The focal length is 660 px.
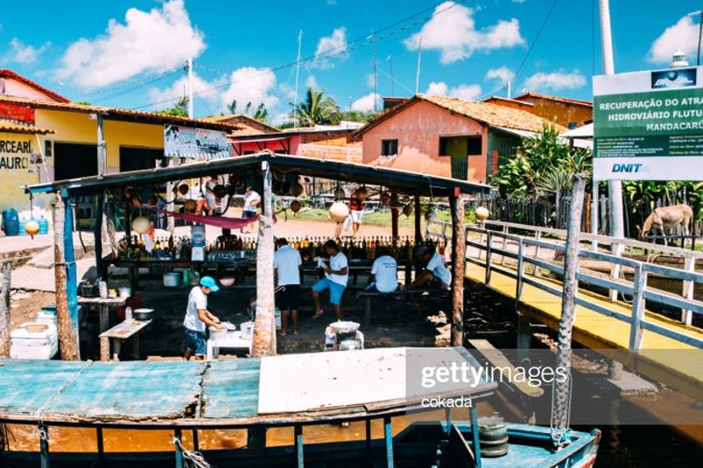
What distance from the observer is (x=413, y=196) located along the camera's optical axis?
1390cm

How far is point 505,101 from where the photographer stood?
37156 millimetres

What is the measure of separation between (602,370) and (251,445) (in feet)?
21.1

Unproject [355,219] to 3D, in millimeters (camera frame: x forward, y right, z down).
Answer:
(19489, 80, -426)

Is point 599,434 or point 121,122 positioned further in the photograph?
point 121,122

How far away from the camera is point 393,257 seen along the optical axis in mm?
13198

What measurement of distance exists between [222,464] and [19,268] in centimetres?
1144

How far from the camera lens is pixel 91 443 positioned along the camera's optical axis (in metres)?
9.06

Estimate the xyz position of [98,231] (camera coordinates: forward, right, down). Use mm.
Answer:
(12518, -4949, -53)

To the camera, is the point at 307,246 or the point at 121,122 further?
the point at 121,122

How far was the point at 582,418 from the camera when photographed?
983 cm

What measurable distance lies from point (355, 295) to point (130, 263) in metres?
4.59

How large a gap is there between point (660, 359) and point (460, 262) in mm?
4056

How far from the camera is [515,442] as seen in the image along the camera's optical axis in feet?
24.0

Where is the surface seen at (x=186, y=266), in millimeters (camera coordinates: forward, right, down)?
(12808, -3272, 644)

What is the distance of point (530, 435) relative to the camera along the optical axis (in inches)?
286

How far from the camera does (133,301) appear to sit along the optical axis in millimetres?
11709

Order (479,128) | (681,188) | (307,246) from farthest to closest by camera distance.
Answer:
(479,128) > (681,188) > (307,246)

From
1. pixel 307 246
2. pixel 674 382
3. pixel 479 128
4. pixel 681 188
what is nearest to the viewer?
pixel 674 382

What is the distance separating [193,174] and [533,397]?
20.5 feet

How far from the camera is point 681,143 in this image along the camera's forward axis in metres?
9.87

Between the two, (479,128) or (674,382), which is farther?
(479,128)

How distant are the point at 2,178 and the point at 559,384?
57.7 ft
